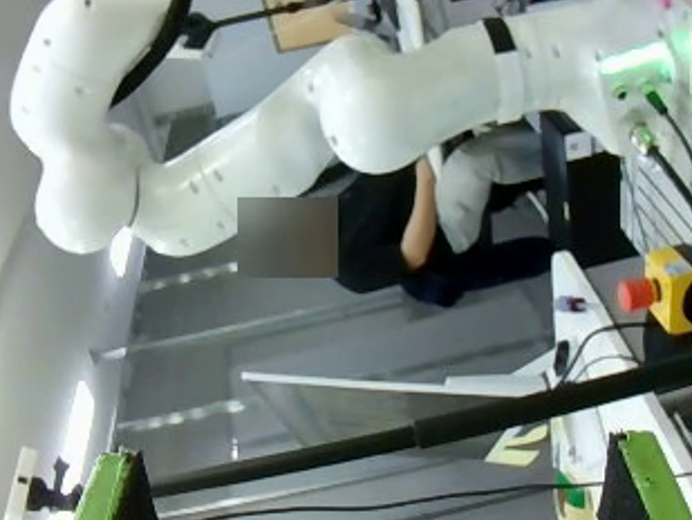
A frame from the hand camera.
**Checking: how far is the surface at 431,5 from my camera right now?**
Roughly 251.3 cm.

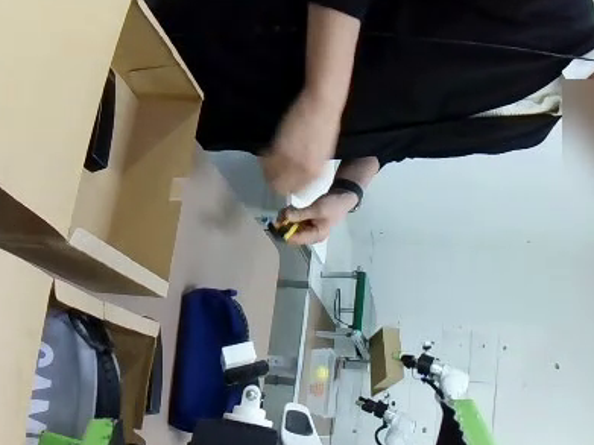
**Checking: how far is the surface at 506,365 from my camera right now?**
Roughly 372.6 cm.

